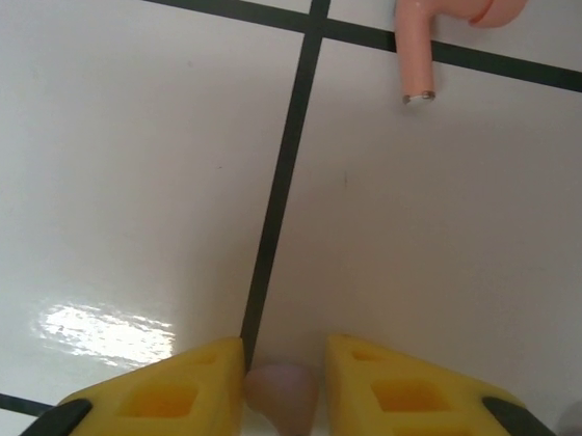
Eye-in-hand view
fingertip aim correction toward the salmon-pink earbud seen at (x=452, y=4) ... Right: 3.0 centimetres, then up: 7.2 centimetres.
end effector tip to the greyish-lilac earbud seen at (x=281, y=388) distance ... 0.7 centimetres.
remaining stroke from the jaw tips to the salmon-pink earbud seen at (x=452, y=4) ... 1.5 centimetres.
